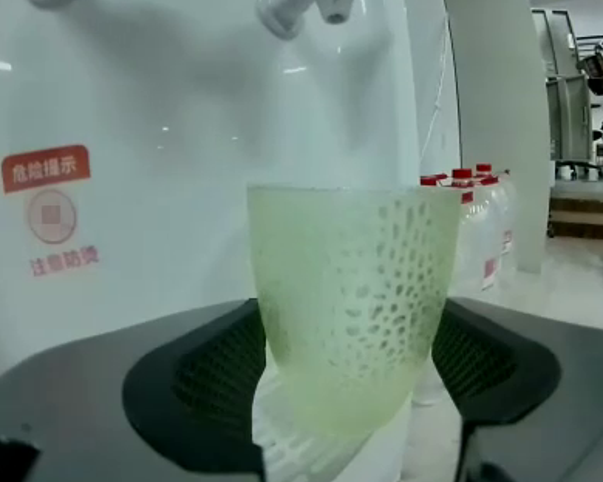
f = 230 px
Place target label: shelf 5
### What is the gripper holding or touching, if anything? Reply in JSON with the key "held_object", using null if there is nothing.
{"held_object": "pale green cup"}

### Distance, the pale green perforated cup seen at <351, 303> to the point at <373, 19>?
around 167 millimetres

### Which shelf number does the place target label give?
Shelf 5

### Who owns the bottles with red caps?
The photo doesn't show who owns them, so I can't tell.

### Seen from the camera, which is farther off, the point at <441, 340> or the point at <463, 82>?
the point at <463, 82>

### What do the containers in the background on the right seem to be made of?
They seem to be made of translucent plastic.

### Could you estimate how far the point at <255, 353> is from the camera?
around 92 millimetres

